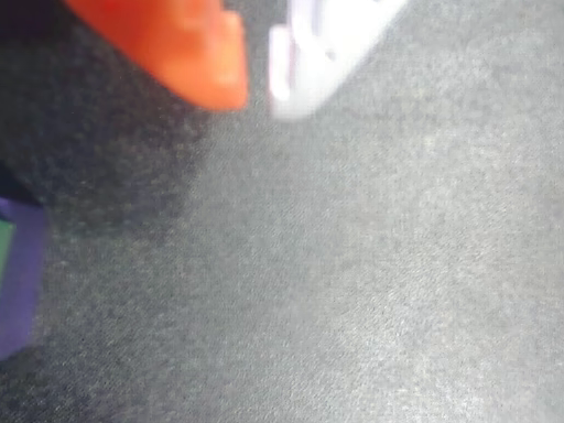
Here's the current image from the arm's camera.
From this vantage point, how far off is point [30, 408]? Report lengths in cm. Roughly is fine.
11 centimeters

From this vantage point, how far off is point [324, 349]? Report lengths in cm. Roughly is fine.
11 centimeters

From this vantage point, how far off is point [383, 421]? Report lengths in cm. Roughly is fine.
11 centimeters

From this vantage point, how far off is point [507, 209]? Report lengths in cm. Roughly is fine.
11 centimeters

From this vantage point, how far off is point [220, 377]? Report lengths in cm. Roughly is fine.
11 centimeters

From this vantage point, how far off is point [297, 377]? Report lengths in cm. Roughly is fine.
11 centimeters

